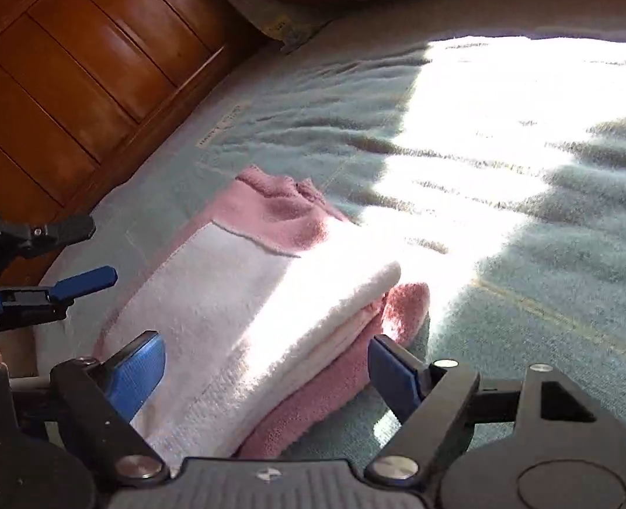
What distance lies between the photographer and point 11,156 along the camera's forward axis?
71.1 centimetres

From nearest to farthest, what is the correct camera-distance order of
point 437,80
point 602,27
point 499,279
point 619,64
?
point 499,279 → point 619,64 → point 602,27 → point 437,80

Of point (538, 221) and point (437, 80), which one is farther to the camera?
point (437, 80)

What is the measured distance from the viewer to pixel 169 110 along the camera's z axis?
871 mm

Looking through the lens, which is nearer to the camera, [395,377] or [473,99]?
[395,377]

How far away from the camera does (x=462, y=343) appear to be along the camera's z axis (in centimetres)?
22.4

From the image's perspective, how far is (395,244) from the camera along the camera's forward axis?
1.026 feet

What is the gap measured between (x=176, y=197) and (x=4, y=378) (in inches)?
21.54

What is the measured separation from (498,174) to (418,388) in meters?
0.238

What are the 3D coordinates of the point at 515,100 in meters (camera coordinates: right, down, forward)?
(0.181, -0.132, 0.337)

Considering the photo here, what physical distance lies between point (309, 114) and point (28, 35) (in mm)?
657

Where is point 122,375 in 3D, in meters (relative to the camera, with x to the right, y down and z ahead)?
(-0.053, 0.035, 0.111)

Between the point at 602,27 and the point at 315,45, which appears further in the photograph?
the point at 315,45

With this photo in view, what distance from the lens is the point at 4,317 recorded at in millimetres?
267

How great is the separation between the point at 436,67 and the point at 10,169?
0.798m

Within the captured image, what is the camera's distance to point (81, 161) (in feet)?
2.611

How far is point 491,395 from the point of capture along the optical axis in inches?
3.57

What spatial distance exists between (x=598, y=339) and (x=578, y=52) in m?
0.282

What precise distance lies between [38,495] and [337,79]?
594 millimetres

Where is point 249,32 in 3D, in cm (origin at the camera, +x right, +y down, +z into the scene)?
(-14.2, -52.5, 93.0)

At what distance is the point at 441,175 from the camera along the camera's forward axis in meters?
0.334

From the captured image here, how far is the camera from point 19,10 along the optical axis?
0.656 metres

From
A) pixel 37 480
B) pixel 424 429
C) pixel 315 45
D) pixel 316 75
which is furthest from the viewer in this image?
pixel 315 45
